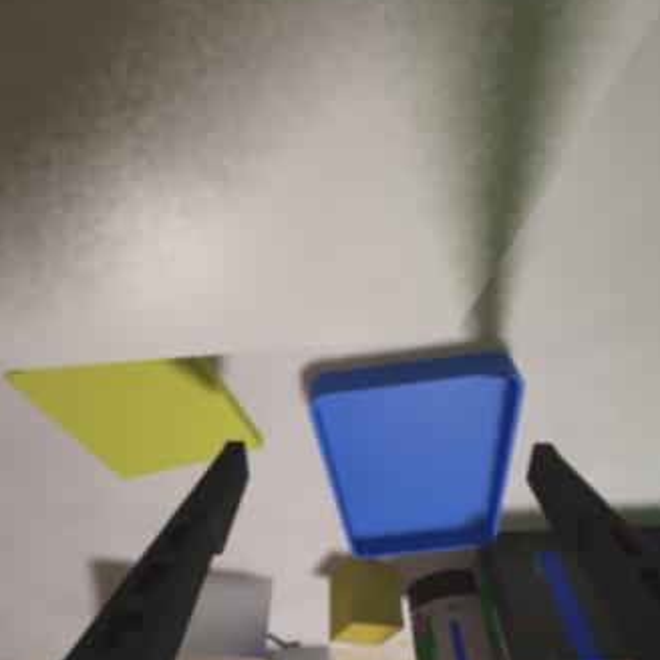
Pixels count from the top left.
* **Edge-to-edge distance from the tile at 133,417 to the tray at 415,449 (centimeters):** 2.5 centimetres
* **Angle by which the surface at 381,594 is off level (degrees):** 90°
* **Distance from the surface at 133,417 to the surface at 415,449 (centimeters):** 11.4 centimetres
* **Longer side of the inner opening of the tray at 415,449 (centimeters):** 12.6 centimetres
